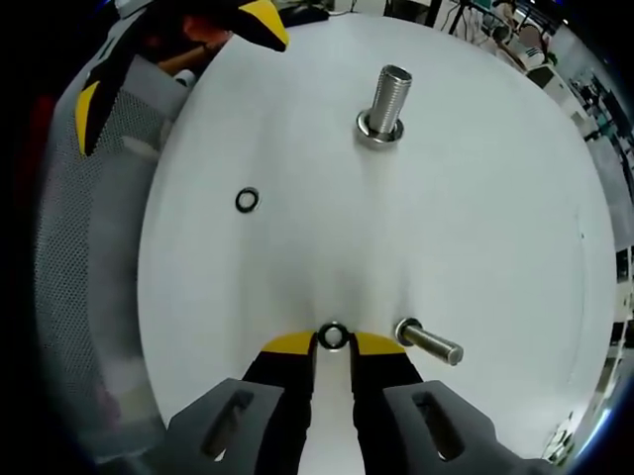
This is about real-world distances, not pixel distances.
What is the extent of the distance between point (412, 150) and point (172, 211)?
0.203m

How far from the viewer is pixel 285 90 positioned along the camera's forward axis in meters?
0.164

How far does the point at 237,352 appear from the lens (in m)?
0.121

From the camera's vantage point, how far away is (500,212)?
0.139m

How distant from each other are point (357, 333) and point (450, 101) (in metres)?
0.248

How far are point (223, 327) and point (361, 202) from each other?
12.8 cm

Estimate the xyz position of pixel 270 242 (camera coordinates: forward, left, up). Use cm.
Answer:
(13.5, 3.5, 0.0)

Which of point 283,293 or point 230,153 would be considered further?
point 230,153

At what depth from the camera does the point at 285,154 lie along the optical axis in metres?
0.148

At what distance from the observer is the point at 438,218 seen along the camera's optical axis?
0.451 ft

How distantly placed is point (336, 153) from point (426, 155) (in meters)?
0.075

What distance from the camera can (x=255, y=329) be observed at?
0.407 ft

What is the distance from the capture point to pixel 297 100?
0.160 meters

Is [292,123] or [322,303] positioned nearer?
[322,303]

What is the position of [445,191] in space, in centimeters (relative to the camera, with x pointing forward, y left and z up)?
(14.2, -9.5, 4.0)

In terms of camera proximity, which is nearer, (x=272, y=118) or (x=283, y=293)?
(x=283, y=293)

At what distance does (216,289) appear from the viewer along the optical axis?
0.129 meters

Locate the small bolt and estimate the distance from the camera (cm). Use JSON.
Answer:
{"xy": [428, 341], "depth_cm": 8.6}

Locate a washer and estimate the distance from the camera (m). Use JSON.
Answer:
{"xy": [334, 337], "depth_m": 0.123}
